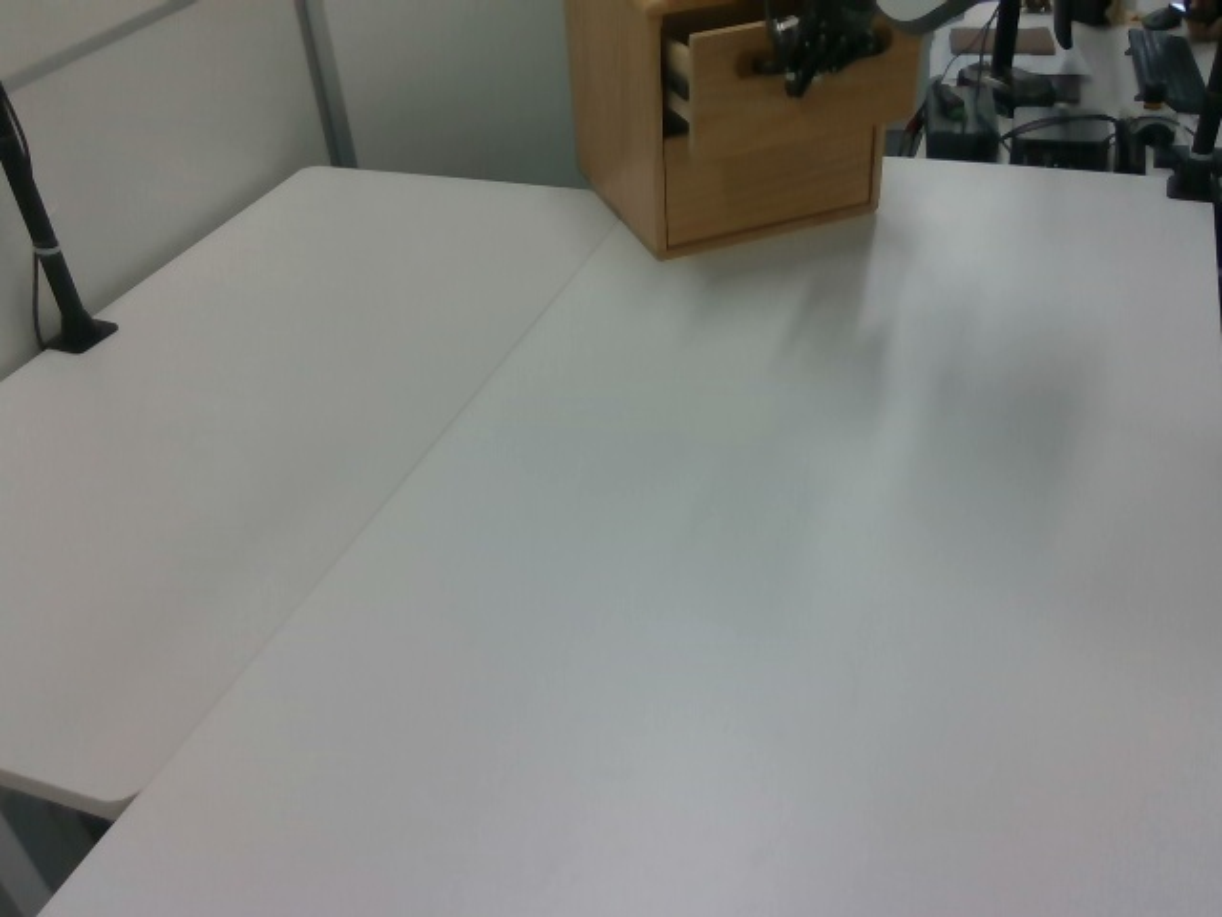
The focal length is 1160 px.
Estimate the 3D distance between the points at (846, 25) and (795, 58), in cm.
9.3
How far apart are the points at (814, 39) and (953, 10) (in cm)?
25.6
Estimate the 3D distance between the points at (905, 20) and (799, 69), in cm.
26.1
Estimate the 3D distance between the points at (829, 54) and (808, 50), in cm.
2.6
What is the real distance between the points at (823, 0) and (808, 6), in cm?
2.7
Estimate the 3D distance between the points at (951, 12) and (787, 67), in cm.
29.1
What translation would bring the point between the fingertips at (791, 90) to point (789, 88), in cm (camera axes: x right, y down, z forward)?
-0.4, 0.2, -1.4
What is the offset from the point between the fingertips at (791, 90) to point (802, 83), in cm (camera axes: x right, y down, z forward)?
1.1, -0.4, -1.6
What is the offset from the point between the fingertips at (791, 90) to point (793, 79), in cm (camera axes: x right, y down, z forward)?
-0.2, -0.4, -2.8
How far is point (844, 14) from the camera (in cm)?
123.6
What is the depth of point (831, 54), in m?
1.31
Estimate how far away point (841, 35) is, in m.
1.29
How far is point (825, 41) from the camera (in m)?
1.29
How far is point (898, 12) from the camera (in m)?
1.08
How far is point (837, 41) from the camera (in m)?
1.29
